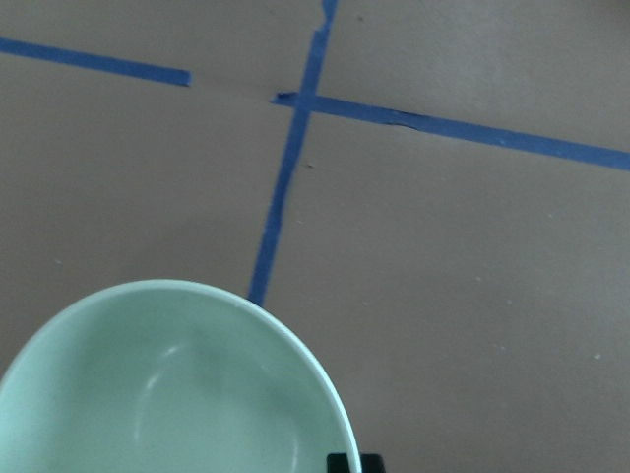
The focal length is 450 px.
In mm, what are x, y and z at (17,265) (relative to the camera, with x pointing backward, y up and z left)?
(-283, -19, 186)

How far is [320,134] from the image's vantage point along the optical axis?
0.902 ft

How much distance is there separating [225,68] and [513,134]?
180mm

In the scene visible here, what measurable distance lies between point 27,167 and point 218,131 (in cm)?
12.9

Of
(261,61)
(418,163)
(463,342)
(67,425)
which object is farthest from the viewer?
(261,61)

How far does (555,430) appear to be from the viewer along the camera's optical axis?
232 millimetres

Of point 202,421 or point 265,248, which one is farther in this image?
point 265,248

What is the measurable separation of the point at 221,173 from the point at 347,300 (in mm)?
108

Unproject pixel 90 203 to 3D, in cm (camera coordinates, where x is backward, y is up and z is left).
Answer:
(-28.5, 2.0, 14.1)

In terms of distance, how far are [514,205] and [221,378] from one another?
0.591 ft

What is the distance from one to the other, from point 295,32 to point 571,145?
0.178m

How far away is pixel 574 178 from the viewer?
0.253m

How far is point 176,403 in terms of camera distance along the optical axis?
20.0 centimetres

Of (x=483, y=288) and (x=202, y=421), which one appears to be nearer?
(x=202, y=421)

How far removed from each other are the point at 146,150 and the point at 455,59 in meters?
0.198

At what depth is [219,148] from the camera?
11.07 inches

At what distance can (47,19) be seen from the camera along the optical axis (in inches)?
12.33

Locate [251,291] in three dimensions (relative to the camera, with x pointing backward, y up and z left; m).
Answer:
(-0.262, -0.032, 0.037)

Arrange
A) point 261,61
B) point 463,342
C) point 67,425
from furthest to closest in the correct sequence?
point 261,61, point 463,342, point 67,425

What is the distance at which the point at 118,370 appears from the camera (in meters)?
0.191

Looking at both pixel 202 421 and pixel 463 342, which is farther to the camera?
pixel 463 342

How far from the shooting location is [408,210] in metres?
0.261

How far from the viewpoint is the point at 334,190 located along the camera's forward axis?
0.268 metres
